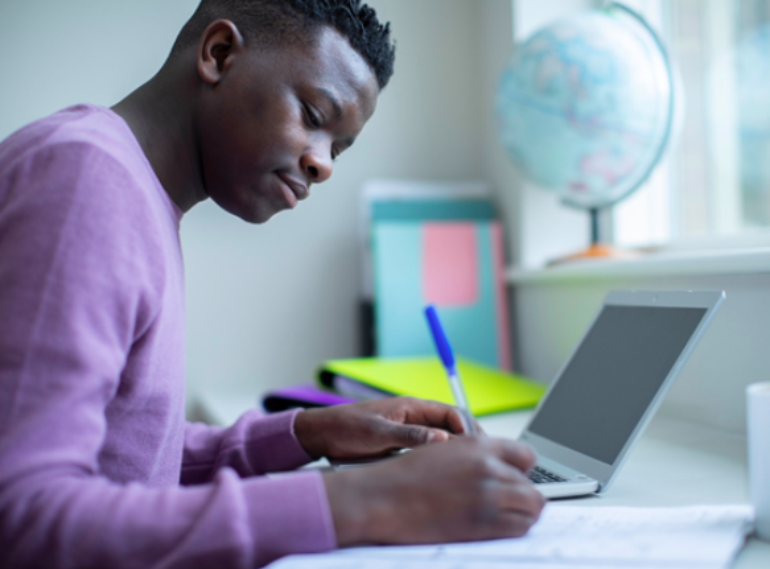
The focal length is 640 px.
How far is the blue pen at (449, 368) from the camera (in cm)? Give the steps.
Edge pixels: (428, 305), (473, 435)
Physical span across the line of sight ≈ 12.5 cm
Span in pixels = √((473 - 428)² + (435 - 305)²) = 138 px
Depth = focal length × physical span / span in pixels = 640 × 12.5 / 138 = 58.0 cm
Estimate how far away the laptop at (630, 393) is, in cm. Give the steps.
Edge pixels: (679, 291), (548, 499)
Physical span across the line of sight ≈ 26.0 cm
Span in pixels = √((679 - 548)² + (499 - 291)²) = 246 px
Depth = focal length × physical span / span in pixels = 640 × 26.0 / 246 = 67.6 cm
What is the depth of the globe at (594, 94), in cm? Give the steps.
Edge pixels: (584, 10), (584, 208)
Physical span across the line of sight ≈ 32.2 cm
Span in pixels = 208 - 10 = 198 px
Depth = focal length × physical span / span in pixels = 640 × 32.2 / 198 = 104.1 cm
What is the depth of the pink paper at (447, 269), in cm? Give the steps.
Edge pixels: (449, 221), (450, 306)
Physical span across the line of sight ≈ 18.0 cm
Span in pixels = √((450 - 449)² + (306 - 221)²) = 85 px
Depth = focal length × physical span / span in pixels = 640 × 18.0 / 85 = 135.5 cm
